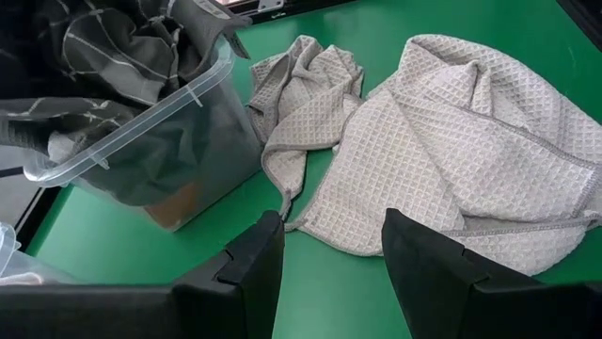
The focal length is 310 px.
Seen from the wrist camera, the light grey towel near (468, 152) is offset from the fingertips by 5.4 inches right.
The z-distance from the camera to the light grey towel near (468, 152) is 10.7 inches.
